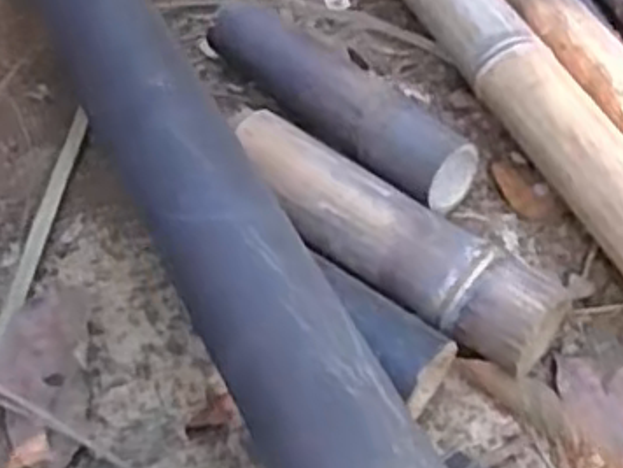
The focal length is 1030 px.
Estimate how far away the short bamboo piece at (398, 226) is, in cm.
69.4
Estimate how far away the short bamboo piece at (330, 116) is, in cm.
78.3
